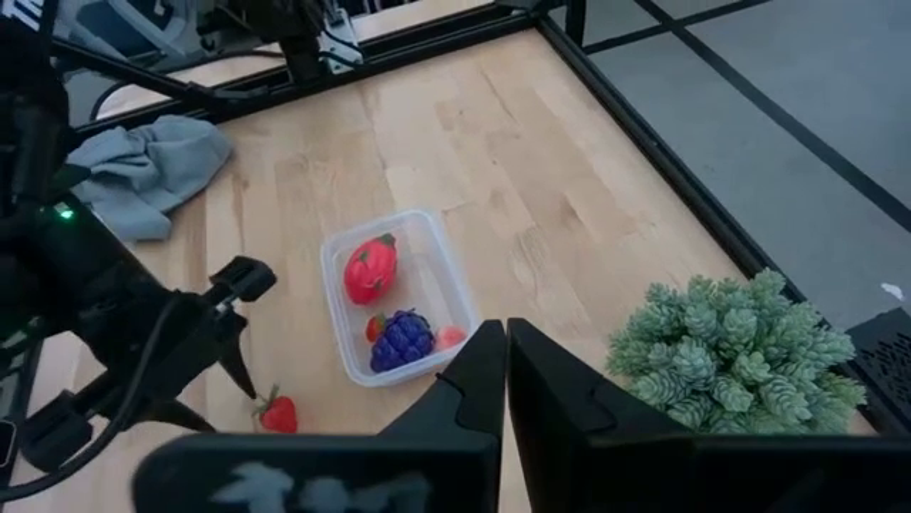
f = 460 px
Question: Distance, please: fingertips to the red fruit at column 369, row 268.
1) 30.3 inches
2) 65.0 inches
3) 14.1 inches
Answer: 3

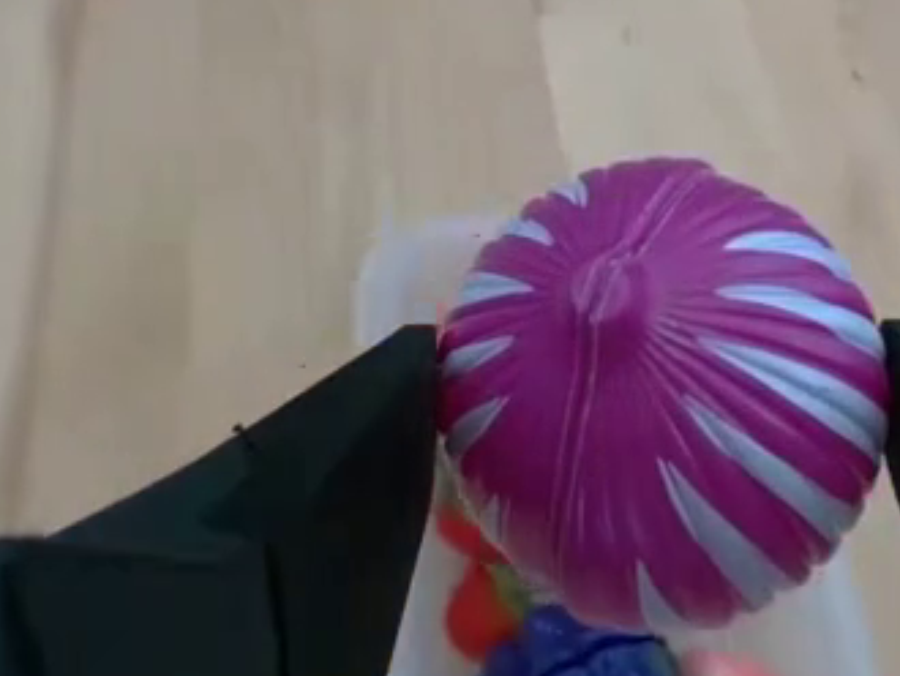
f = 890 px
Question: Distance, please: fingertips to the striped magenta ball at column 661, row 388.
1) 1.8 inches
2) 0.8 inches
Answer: 2

